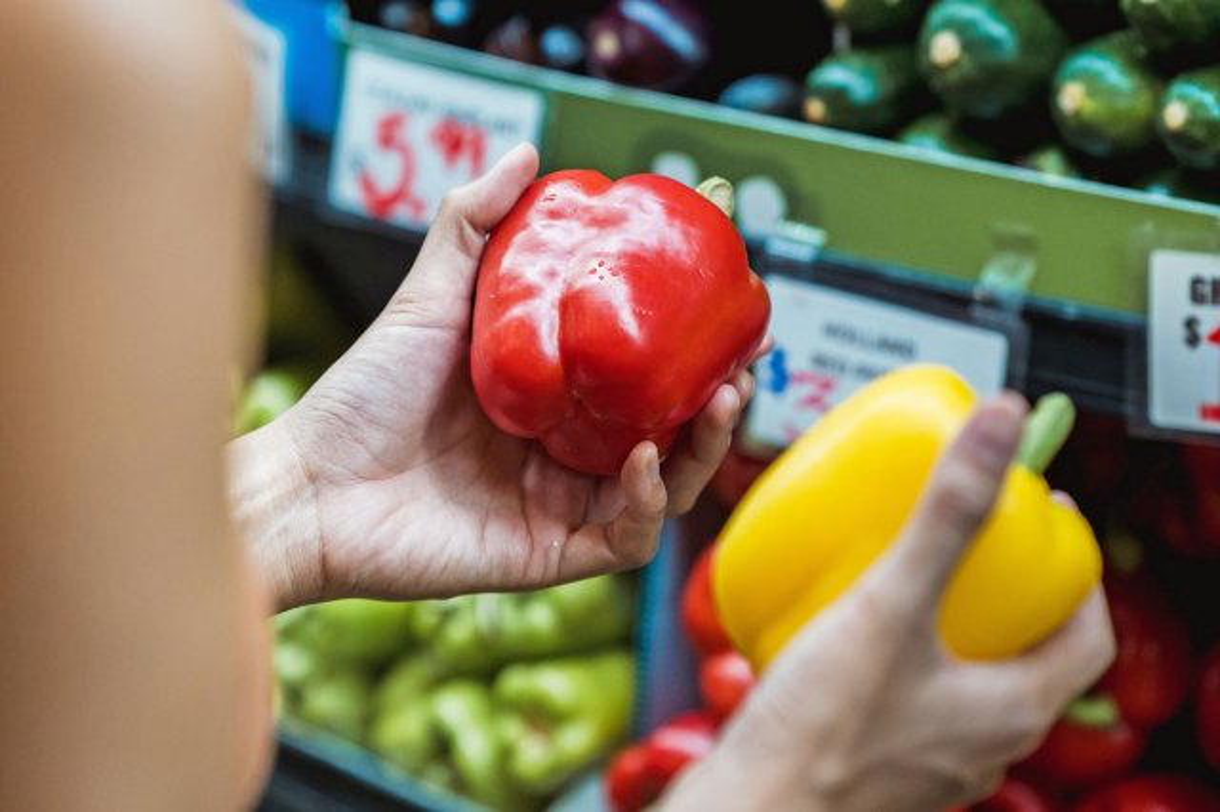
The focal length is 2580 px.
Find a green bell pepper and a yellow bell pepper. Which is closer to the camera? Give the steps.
Green bell pepper: pixel (563, 715), depth ≈ 111.5 cm
Yellow bell pepper: pixel (874, 507), depth ≈ 78.3 cm
Compare the depths: 78.3 < 111.5
Closer: yellow bell pepper
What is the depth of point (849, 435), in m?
0.794
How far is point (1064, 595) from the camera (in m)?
0.756
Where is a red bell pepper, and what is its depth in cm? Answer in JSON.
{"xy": [609, 315], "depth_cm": 75.1}
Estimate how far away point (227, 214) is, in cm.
52.3
